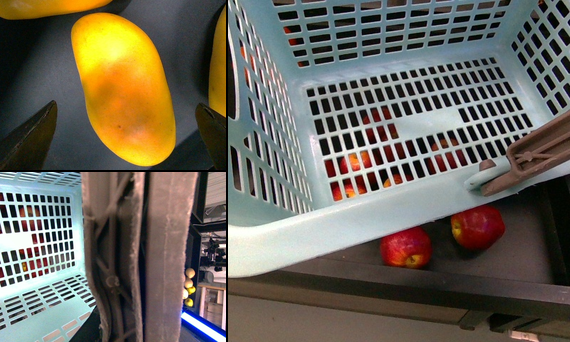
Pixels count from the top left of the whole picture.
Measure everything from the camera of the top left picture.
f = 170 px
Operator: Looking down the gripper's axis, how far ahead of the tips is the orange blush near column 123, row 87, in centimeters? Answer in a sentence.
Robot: For the fingertips to be even with the orange blush near column 123, row 87, the arm must advance 1 centimeter.
